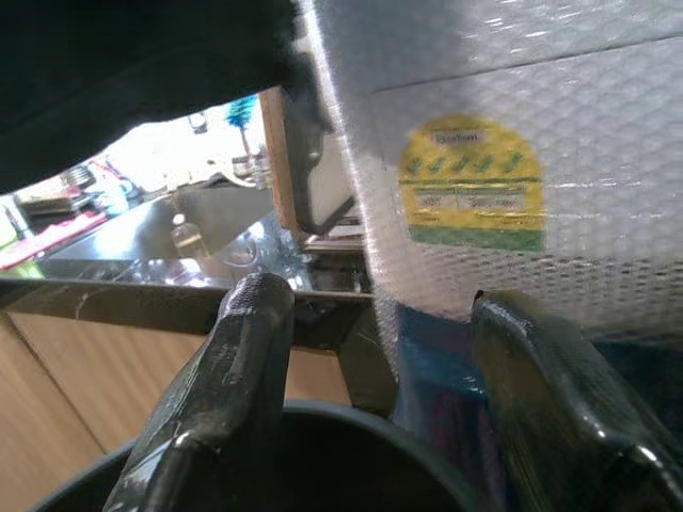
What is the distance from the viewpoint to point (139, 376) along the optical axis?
843mm

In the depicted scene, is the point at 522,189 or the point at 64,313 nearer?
the point at 522,189

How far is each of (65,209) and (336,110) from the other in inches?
46.74

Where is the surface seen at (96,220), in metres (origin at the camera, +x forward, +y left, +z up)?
(1.067, 0.621, 0.078)

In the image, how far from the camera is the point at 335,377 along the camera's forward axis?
563mm

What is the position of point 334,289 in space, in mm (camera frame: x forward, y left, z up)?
(507, 15, -44)

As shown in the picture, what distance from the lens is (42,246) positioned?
997mm

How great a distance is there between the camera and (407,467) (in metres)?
0.204

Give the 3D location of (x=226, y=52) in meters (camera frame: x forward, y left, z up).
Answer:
(0.172, 0.048, 0.079)

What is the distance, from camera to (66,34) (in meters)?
0.147

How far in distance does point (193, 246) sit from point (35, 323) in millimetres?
381

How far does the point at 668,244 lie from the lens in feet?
0.674

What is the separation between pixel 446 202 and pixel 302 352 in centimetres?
38.0

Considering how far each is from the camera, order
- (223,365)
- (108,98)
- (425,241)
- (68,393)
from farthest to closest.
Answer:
(68,393) → (425,241) → (108,98) → (223,365)

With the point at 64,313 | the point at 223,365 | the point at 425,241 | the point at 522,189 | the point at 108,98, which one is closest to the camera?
the point at 223,365

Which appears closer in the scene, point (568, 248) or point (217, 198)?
point (568, 248)

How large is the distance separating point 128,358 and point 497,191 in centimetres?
82.2

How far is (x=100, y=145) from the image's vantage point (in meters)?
0.198

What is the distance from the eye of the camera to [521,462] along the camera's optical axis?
3.05 inches

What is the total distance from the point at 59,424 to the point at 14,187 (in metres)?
1.048

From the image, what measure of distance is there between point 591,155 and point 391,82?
10.4 cm

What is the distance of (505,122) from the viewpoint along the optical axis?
20.9 centimetres

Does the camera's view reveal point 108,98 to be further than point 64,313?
No
